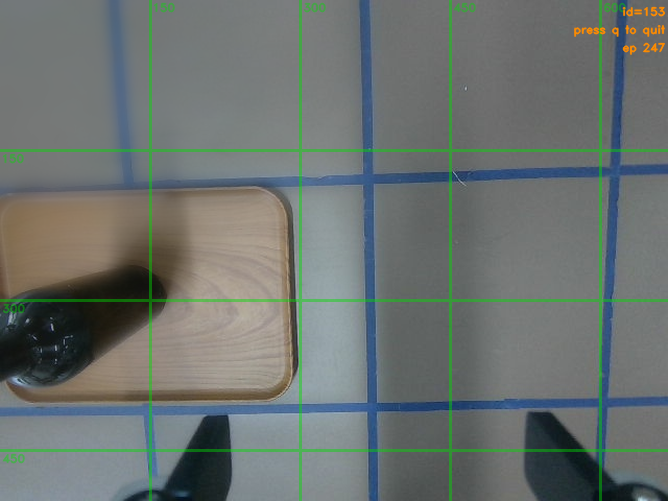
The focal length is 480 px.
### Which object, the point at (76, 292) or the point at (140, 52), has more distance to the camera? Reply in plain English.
Of the point at (76, 292) and the point at (140, 52), the more remote from the camera is the point at (140, 52).

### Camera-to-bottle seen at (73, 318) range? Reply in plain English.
Relative to the camera, the bottle seen at (73, 318) sits at a depth of 35.2 cm.

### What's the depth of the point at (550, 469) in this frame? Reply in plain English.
From where the picture was taken, the point at (550, 469) is about 12.9 cm away.

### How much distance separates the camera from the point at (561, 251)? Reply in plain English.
The point at (561, 251) sits 48.8 cm from the camera.

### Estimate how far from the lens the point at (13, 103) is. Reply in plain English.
Relative to the camera, the point at (13, 103) sits at a depth of 48.4 cm.

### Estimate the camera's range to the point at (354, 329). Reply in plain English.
The camera is separated from the point at (354, 329) by 50.5 cm.

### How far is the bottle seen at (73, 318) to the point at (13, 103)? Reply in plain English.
The actual distance between the bottle seen at (73, 318) and the point at (13, 103) is close to 27.3 cm.

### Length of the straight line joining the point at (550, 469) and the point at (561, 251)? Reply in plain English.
A string stretched from the point at (550, 469) to the point at (561, 251) would measure 40.2 cm.

